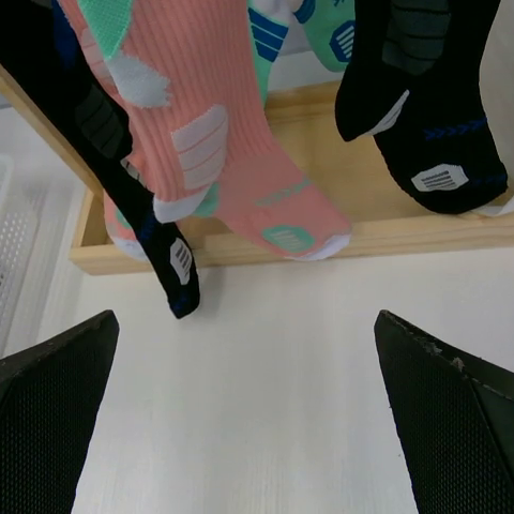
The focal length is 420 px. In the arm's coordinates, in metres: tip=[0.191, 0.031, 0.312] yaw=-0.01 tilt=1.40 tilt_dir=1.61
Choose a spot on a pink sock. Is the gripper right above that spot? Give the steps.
Pink sock: at (180, 63)
Spot straight below the gripper: (321, 432)
Offset right in the image: about -0.025 m
Offset up in the image: about 0.115 m
Image right, in the arm's axes = (cos(yaw), sin(yaw)) = (cos(-0.01), sin(-0.01)) = (1.000, -0.010)
Image up, in the arm's axes = (-sin(yaw), cos(yaw)) = (0.010, 1.000)
Move = offset right * image right + offset up * image up = -0.025 * (1.000, -0.010) + 0.115 * (0.010, 1.000) = (-0.024, 0.115) m
Goal = tip + move = (0.191, 0.031) + (-0.024, 0.115) = (0.167, 0.146) m
Length of the move = sqrt((-0.024)^2 + 0.115^2) = 0.117 m
Lined up (within 0.02 m)? 0.117 >= 0.02, so no
